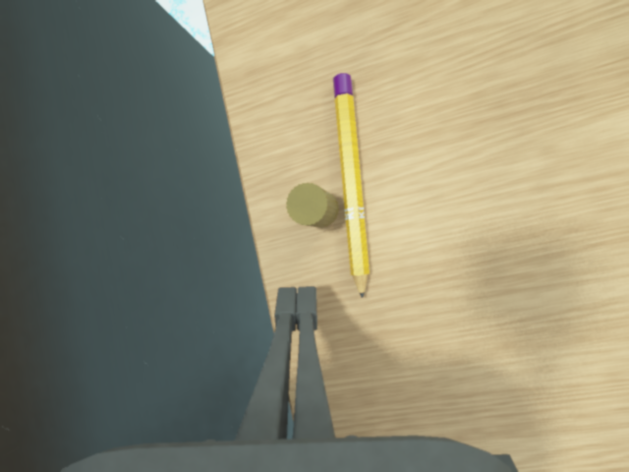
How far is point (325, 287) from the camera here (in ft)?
0.63

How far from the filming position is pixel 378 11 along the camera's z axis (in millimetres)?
188

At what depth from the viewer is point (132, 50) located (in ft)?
0.98

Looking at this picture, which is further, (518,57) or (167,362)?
(167,362)

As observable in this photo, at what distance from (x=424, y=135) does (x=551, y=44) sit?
69 mm

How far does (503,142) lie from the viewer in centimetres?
17.2

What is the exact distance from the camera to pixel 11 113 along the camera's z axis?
0.615 ft

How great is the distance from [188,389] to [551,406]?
0.23 metres

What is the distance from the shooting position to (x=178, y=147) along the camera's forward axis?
1.093 ft

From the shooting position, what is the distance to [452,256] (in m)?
0.18

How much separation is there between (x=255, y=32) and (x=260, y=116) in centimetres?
4.9

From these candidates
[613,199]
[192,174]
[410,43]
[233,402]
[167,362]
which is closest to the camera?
[613,199]

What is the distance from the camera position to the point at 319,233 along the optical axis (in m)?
0.20

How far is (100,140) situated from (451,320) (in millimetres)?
248

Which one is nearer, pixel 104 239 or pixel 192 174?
pixel 104 239

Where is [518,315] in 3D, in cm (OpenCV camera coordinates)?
(9.7, 3.8, 17.0)

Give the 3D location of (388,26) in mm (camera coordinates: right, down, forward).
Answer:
(39, -110, 187)
